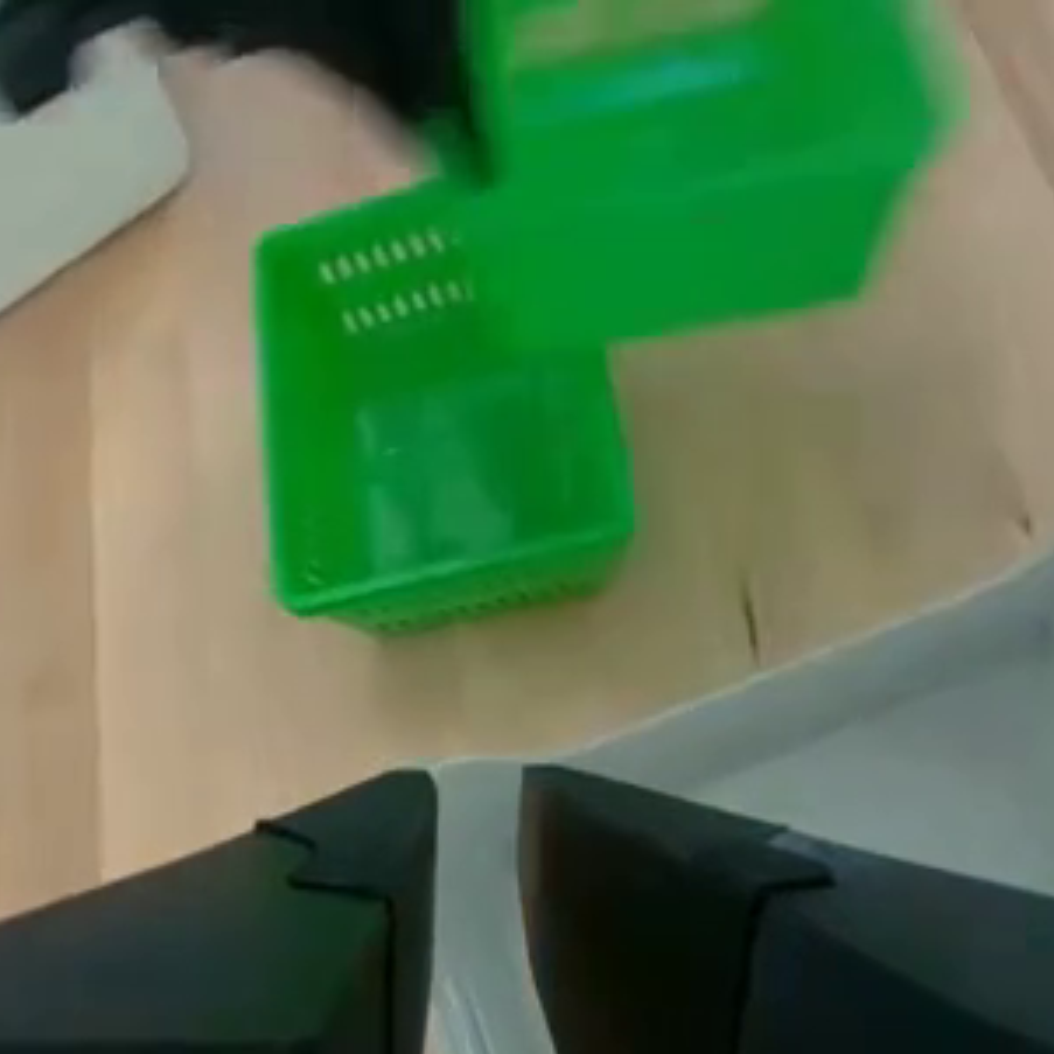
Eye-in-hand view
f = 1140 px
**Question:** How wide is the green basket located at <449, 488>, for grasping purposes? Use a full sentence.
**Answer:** A gripper closing on the green basket located at <449, 488> needs an opening of about 4.5 in.

